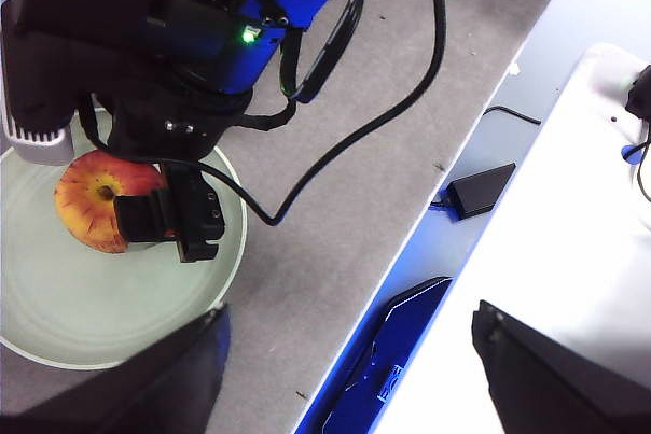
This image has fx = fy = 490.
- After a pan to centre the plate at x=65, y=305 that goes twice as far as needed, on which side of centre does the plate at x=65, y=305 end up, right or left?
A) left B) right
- B
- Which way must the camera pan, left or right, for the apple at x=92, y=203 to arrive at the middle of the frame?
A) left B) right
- A
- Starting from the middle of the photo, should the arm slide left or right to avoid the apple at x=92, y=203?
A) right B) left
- A
